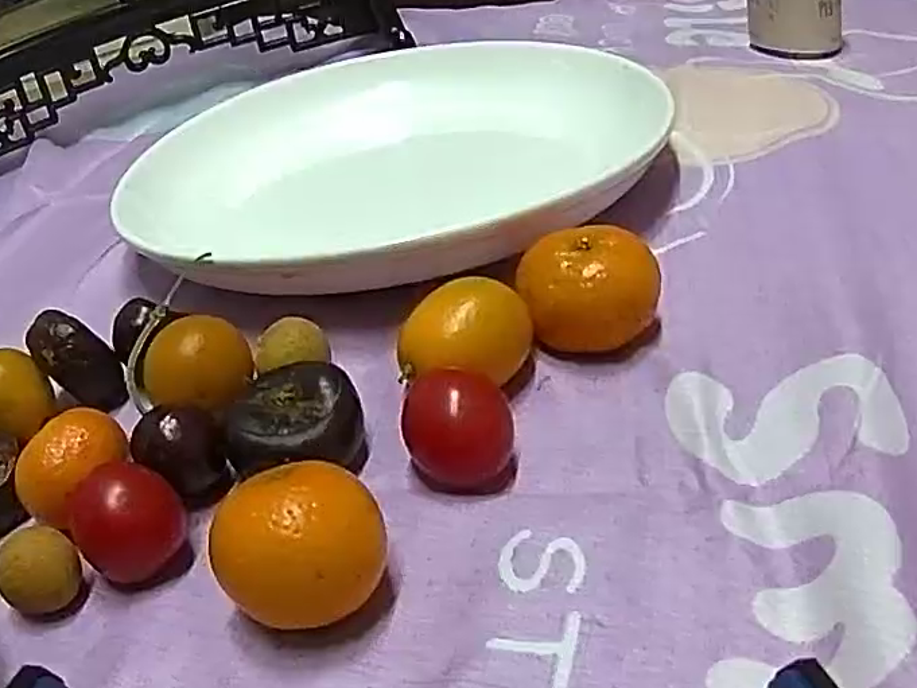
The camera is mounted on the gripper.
Is the 60 mm opening of the gripper too small for the orange at (295, 536)?
A) No
B) Yes
-> A
i need to know: does the white oval plate at (400, 166) go farther from the camera or closer to the camera when it's moved to the orange at (295, 536)?
A) closer
B) farther
-> A
The direction from the orange at (295, 536) to the dark fruit at (302, 409) in the image: down or up?
A) up
B) down
-> A
